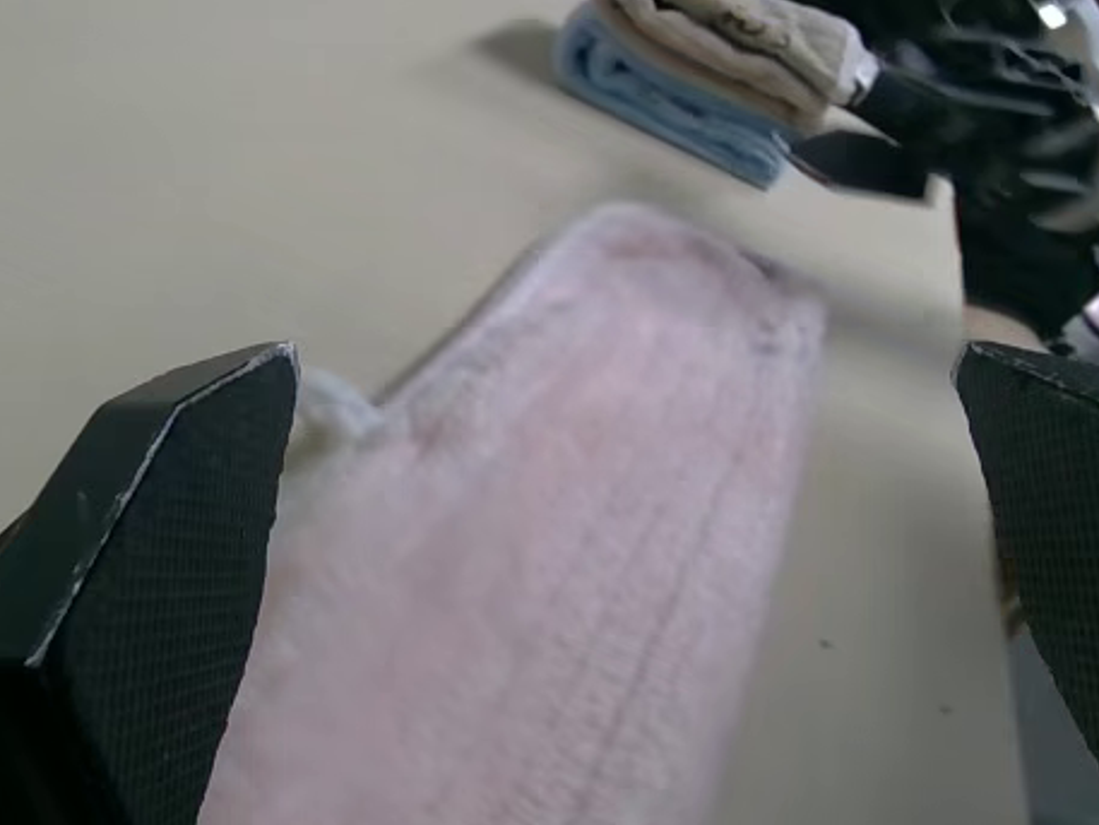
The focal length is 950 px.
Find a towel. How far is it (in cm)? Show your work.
Location: (612, 78)
Endpoints: (558, 35), (779, 170)
Size in pixels = sqrt((779 - 558)^2 + (170 - 35)^2) = 259 px
Real size: about 15.2 cm
Depth = focal length * real size / size in pixels = 950 * 15.2 / 259 = 55.8 cm
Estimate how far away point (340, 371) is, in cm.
26.6
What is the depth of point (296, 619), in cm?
18.4
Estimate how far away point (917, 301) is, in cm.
50.6
